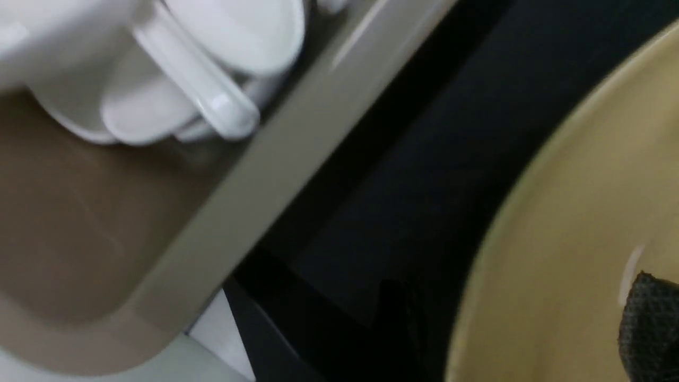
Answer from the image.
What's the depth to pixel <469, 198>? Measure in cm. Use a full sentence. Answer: In this image, the depth of pixel <469, 198> is roughly 18.7 cm.
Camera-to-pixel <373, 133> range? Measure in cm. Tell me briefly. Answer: By my estimate, pixel <373, 133> is 18.5 cm from the camera.
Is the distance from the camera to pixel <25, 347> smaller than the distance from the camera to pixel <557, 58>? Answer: yes
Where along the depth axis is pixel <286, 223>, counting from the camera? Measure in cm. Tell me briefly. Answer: Pixel <286, 223> sits 20.0 cm from the camera.
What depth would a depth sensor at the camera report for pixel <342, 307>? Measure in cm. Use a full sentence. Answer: From the viewpoint of this photo, pixel <342, 307> is 20.5 cm away.
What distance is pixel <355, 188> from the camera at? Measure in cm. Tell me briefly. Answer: The distance from the camera to pixel <355, 188> is 19.1 cm.
